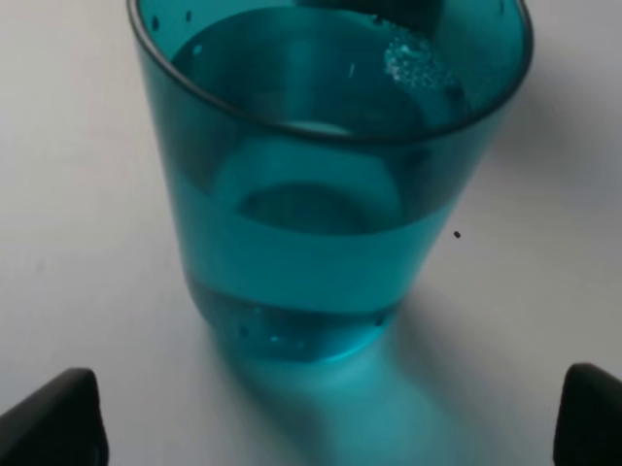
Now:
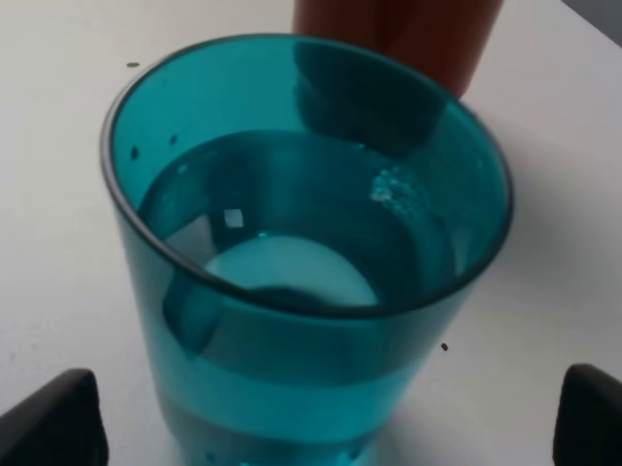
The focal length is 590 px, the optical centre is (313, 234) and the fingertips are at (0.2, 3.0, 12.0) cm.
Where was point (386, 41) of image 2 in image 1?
out of view
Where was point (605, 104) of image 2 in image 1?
out of view
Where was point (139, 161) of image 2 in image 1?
[160, 33]
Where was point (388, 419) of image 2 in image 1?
[407, 295]
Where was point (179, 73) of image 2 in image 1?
out of view
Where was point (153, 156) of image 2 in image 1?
[172, 31]
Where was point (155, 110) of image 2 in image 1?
out of view
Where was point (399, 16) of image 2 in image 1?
out of view
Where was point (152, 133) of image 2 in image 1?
[168, 5]
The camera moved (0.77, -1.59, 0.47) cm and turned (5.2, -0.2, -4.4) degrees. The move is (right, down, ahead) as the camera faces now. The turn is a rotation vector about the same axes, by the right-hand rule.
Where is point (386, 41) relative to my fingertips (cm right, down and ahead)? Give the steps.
Match in image 1: out of view, so can't triangulate
Depth by eye ≈ 20.6 cm
Right of the camera = (x − centre x) × depth / focal length = (386 − 313) × 20.6 / 590 = 2.5 cm
Down from the camera = (y − centre y) × depth / focal length = (41 − 234) × 20.6 / 590 = -6.7 cm
From the fingertips = (right, down, depth) − fingertips = (2.5, -6.7, 20.6) − (0.2, 3.0, 12.0) = (2.3, -9.7, 8.6) cm
Between the fingers? no
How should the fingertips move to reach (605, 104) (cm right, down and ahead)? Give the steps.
Match in image 1: out of view, so can't triangulate
Depth by eye ≈ 29.3 cm
Right of the camera ≈ 14.3 cm
Down from the camera ≈ -6.4 cm
From the fingertips = (right, down, depth) − fingertips = (14.3, -6.4, 29.3) − (0.2, 3.0, 12.0) = (14.1, -9.4, 17.3) cm
Between the fingers? no
